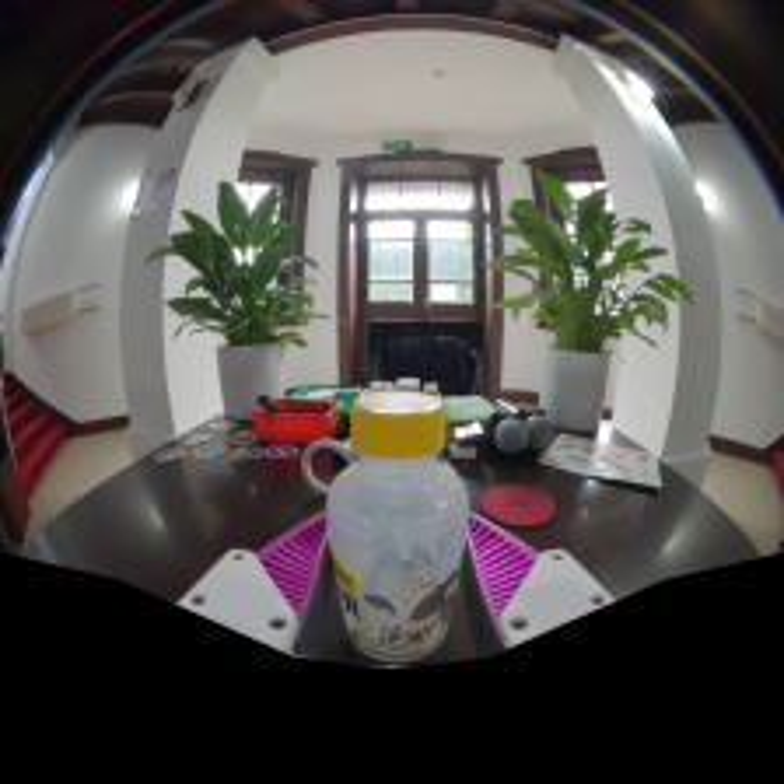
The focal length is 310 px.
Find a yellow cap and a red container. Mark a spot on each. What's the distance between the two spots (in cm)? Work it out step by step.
Yellow cap: pixel (400, 425), depth ≈ 9.7 cm
Red container: pixel (295, 425), depth ≈ 49.0 cm
Difference in the image plane ≈ 17.0 cm
Depth difference = 49.0 - 9.7 = 39.3 cm
Distance = √(difference in the image plane² + depth difference²) = √(17.0² + 39.3²) = 42.8 cm
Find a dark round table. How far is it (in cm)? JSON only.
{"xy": [159, 519], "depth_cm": 24.8}
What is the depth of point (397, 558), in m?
0.095
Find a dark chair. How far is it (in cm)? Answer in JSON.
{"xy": [425, 355], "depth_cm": 102.5}
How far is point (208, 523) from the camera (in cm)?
26.6
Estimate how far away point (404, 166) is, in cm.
299.4
